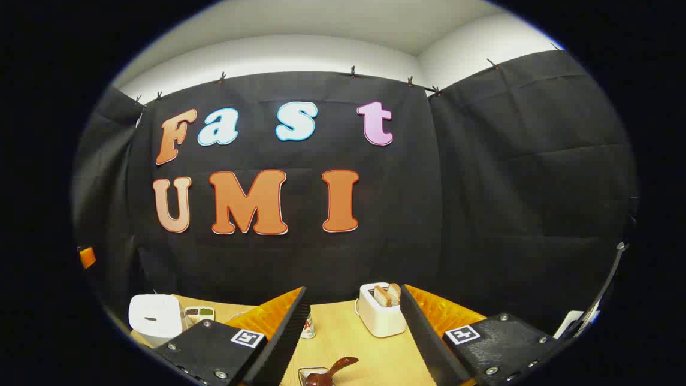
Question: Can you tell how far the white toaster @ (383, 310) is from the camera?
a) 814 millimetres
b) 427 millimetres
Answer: b) 427 millimetres

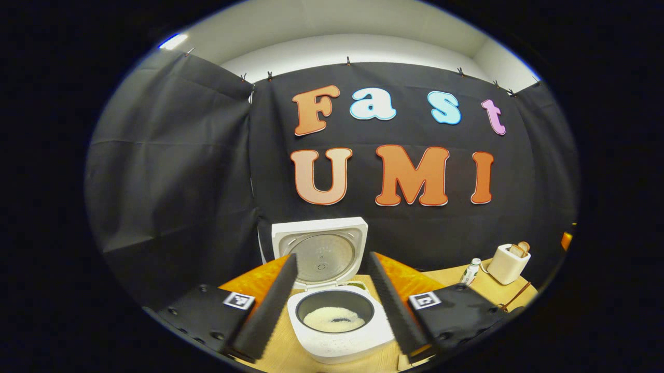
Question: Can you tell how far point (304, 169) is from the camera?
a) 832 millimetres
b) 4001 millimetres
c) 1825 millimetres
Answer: a) 832 millimetres

